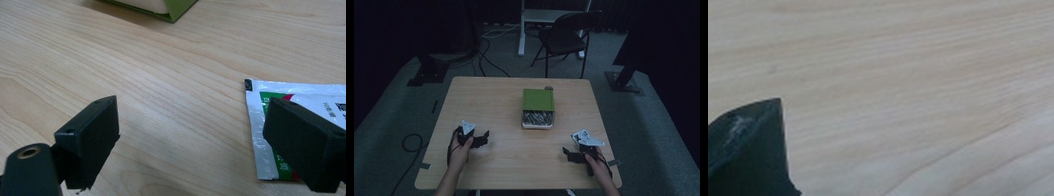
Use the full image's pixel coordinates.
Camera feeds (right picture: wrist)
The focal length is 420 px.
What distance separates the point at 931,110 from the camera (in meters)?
0.160

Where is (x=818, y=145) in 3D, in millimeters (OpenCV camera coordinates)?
(-22, 17, 154)

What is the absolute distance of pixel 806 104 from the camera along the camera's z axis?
0.543 feet

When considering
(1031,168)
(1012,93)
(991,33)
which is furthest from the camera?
(991,33)

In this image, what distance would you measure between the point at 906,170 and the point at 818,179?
30mm

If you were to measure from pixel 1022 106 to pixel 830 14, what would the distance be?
9.8 cm

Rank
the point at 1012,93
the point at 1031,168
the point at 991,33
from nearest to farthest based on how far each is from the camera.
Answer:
the point at 1031,168
the point at 1012,93
the point at 991,33

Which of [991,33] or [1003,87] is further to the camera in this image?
[991,33]

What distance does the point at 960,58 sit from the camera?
0.177 meters

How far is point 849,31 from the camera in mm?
191

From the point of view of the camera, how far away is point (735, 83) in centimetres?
17.5

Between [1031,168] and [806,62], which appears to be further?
[806,62]

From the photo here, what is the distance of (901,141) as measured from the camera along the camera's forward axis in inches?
5.99

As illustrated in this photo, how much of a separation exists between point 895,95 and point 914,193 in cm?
4.3

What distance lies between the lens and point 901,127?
156 mm

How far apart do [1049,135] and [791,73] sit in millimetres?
105

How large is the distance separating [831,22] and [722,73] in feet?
0.172

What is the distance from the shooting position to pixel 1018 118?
155 mm

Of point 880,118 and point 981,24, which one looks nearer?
point 880,118

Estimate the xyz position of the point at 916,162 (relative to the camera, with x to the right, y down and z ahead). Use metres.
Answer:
(0.013, 0.023, 0.146)

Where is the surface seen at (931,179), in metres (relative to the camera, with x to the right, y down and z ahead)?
(0.018, 0.028, 0.141)

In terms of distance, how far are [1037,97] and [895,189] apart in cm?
6.9

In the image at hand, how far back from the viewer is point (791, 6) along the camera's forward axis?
8.04 inches
